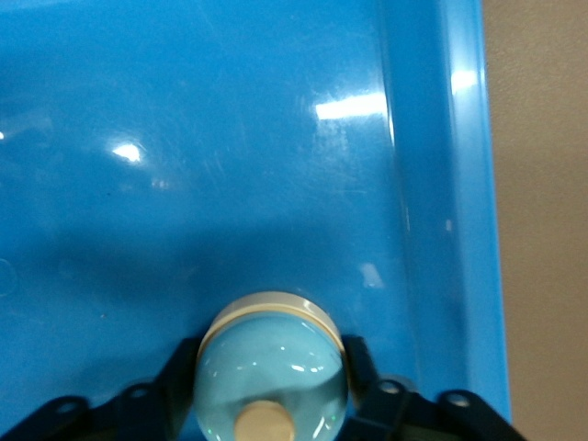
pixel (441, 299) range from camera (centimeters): 14
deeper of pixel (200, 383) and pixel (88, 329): pixel (88, 329)
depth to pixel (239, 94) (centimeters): 14
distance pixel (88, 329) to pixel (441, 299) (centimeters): 15
